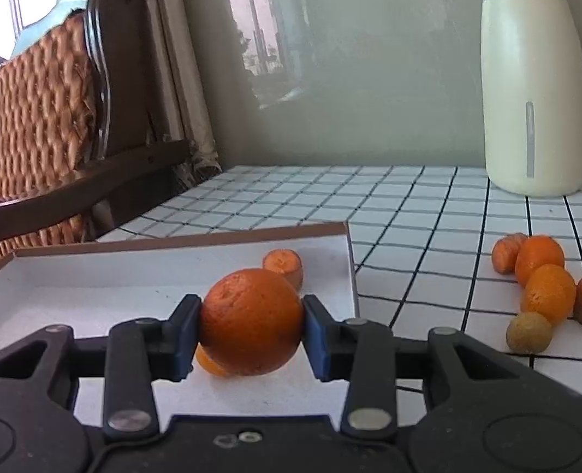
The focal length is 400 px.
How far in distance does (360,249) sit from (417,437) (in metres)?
0.307

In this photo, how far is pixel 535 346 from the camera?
193mm

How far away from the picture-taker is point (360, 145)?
2.015ft

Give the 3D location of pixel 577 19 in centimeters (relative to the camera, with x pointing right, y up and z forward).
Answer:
(37.2, 25.9, 36.2)

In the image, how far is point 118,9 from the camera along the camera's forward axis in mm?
572

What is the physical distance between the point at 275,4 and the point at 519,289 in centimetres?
55.0

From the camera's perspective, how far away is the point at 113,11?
0.565 meters

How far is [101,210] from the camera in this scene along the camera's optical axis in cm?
59.7

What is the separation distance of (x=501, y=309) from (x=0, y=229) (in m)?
0.520

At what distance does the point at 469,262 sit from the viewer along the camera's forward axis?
1.003 feet

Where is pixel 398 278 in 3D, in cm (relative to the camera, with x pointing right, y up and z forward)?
(8.3, -3.3, 30.7)

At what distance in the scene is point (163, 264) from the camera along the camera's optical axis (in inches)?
12.86

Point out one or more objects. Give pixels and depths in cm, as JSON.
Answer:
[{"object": "orange", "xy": [251, 320], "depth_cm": 11.7}, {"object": "brownish fruit", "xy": [529, 333], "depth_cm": 19.4}, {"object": "cream thermos jug", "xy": [534, 77], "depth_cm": 33.7}]

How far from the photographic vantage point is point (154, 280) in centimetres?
33.3

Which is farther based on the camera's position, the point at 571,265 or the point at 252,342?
the point at 571,265

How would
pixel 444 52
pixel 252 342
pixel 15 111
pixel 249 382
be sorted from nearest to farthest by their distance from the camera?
pixel 252 342, pixel 249 382, pixel 444 52, pixel 15 111

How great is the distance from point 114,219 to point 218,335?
21.45 inches

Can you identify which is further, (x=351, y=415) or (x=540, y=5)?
(x=540, y=5)
